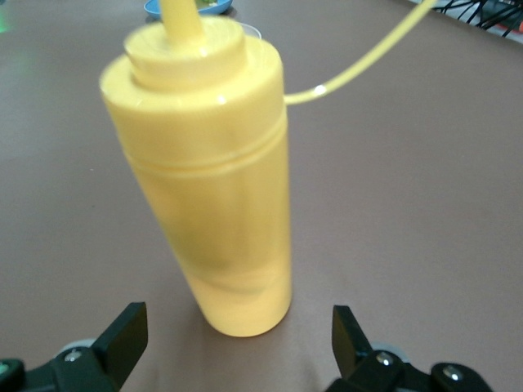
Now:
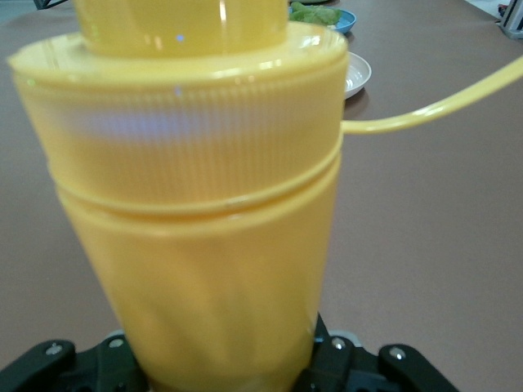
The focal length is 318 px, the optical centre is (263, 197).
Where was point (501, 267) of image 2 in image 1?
[393, 151]
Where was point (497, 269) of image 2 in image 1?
[390, 153]
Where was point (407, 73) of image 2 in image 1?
[290, 33]
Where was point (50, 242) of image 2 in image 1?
[12, 246]
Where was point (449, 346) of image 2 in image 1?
[372, 209]
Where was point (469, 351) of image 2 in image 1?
[385, 207]
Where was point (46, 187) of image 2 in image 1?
out of view
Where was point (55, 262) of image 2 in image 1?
[26, 259]
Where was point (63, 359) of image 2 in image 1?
on the gripper
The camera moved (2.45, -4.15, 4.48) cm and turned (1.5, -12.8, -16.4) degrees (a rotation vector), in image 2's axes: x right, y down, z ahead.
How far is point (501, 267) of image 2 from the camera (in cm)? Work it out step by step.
Match in image 1: (393, 151)
Lens distortion: small
Corrected for the turn = (393, 151) rotated by (-1.5, 12.8, 16.4) degrees = (493, 208)
Parallax in y = 208 - 267 = -59 px
Pixels from centre = 208 - 197 = 11 px
Depth = (focal length · move down - pixels from centre · move ahead) / parallax = (318 · (-4.15) - 11 · 4.48) / (-59) = (-1319.7 - 49.28) / (-59) = -1368.98 / (-59) = 23.2 cm
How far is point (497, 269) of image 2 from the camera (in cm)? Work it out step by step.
Match in image 1: (390, 153)
Lens distortion: small
Corrected for the turn = (390, 153) rotated by (-1.5, 12.8, 16.4) degrees = (488, 210)
Parallax in y = 210 - 269 = -59 px
Pixels from centre = 210 - 197 = 13 px
Depth = (focal length · move down - pixels from centre · move ahead) / parallax = (318 · (-4.15) - 13 · 4.48) / (-59) = (-1319.7 - 58.24) / (-59) = -1377.94 / (-59) = 23.4 cm
